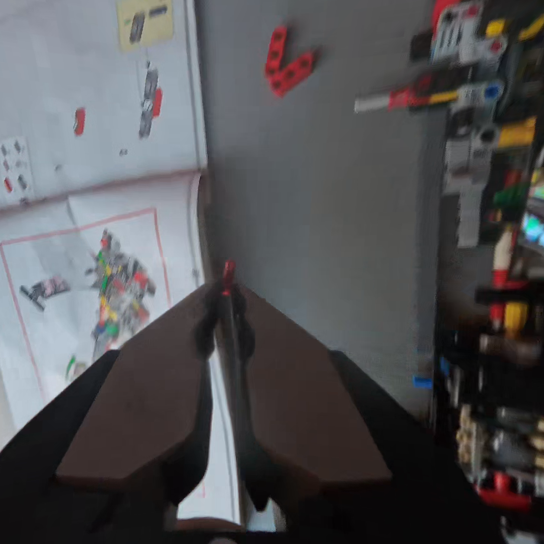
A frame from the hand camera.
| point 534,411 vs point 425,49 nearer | Point 534,411 |
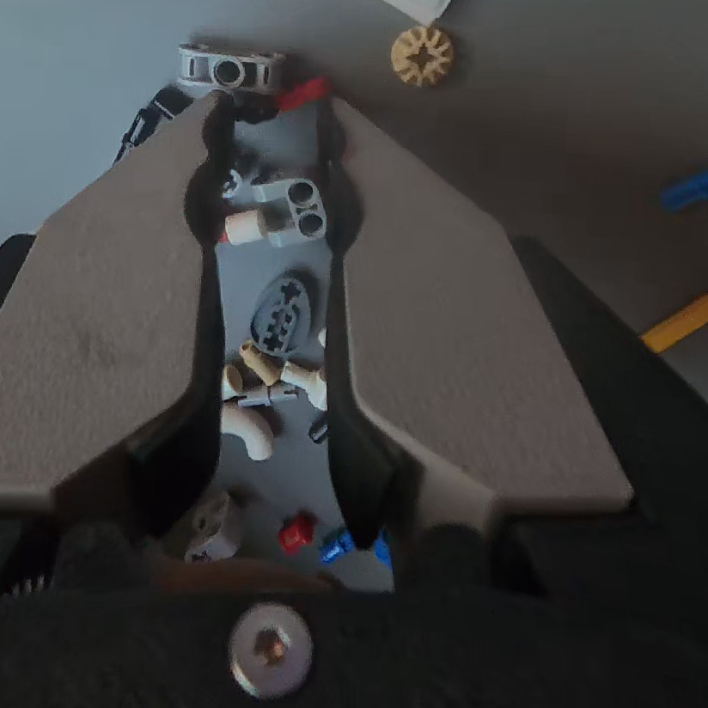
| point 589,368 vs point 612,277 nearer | Point 589,368 |
